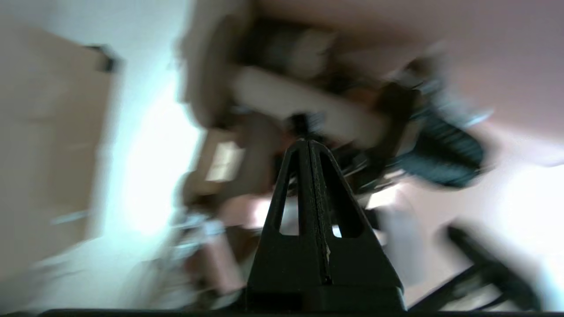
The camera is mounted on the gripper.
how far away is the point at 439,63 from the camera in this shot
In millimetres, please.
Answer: approx. 908 mm
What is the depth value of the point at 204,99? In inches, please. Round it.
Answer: approx. 39 in
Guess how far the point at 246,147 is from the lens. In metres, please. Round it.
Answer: approx. 1.31 m
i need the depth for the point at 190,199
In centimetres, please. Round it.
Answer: approx. 123 cm
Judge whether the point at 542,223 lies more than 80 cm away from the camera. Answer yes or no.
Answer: yes
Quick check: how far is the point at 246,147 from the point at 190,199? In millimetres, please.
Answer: approx. 337 mm
